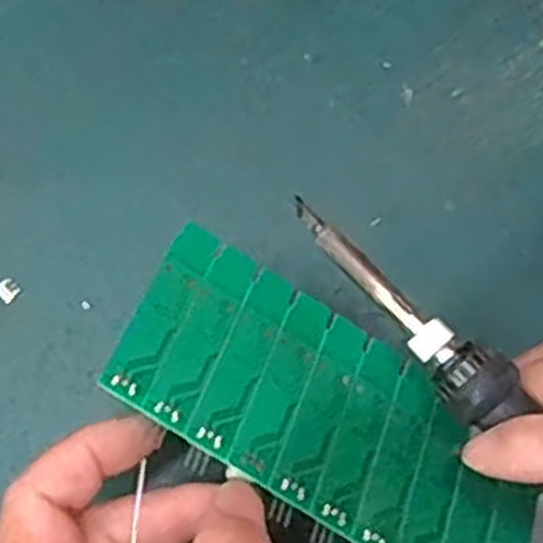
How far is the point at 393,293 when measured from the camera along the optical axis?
0.282 m

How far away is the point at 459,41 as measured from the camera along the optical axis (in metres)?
0.374

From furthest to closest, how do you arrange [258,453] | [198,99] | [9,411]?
[198,99] → [9,411] → [258,453]

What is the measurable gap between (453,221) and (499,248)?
0.020 meters

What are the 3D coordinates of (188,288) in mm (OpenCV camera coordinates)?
(-25, 5, 270)

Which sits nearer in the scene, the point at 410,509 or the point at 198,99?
the point at 410,509

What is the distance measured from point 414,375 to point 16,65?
195mm

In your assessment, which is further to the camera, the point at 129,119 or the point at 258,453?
the point at 129,119

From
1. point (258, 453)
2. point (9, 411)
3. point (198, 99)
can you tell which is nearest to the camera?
point (258, 453)

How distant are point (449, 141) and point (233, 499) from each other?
178 mm

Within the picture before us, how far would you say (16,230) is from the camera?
0.333 metres

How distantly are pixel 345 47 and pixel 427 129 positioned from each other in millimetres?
47

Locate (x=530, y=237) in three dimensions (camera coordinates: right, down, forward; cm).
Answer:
(9.7, -1.3, 35.2)

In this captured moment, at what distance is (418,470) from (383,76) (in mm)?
161

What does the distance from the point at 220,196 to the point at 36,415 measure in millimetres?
107

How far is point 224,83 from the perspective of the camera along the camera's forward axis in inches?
14.15

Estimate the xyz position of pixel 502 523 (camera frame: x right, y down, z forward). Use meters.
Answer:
(0.069, 0.076, 0.288)

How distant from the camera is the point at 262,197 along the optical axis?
350 millimetres

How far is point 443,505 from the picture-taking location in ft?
0.924

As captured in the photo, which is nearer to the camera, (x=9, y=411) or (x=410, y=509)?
(x=410, y=509)

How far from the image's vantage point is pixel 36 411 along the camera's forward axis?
1.058 feet

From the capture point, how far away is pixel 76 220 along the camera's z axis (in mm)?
337

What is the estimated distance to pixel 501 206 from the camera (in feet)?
1.165
